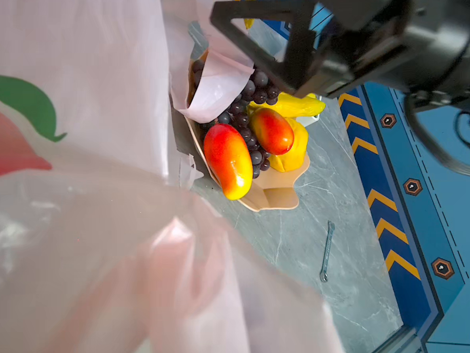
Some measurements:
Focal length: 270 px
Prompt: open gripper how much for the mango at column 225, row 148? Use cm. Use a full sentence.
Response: A grasp on the mango at column 225, row 148 requires a jaw opening of about 4.5cm.

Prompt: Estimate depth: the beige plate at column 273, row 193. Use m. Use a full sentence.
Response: The distance from the camera to the beige plate at column 273, row 193 is 0.404m.

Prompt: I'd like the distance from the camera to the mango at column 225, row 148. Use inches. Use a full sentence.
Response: In this image, the depth of the mango at column 225, row 148 is roughly 11.6in.

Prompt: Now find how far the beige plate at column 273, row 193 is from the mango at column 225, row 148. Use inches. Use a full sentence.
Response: A string stretched from the mango at column 225, row 148 to the beige plate at column 273, row 193 would measure 5.6in.

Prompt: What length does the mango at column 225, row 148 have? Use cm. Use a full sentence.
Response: The maximum extent of the mango at column 225, row 148 is roughly 8.0cm.

